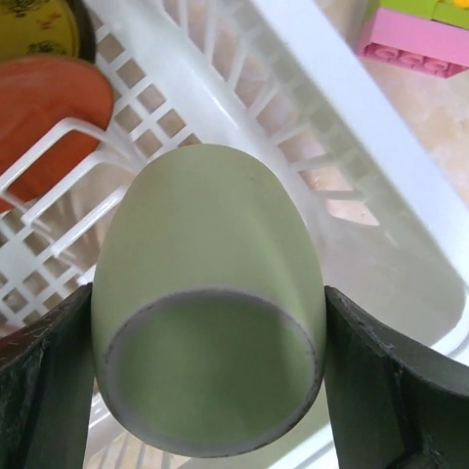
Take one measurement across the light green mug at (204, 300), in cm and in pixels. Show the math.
True span ≈ 6.1 cm
Edges: (92, 300), (323, 300)
Span in the image = 323 - 92 = 231 px
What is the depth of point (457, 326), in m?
0.15
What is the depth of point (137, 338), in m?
0.10
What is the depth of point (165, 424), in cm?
10.9
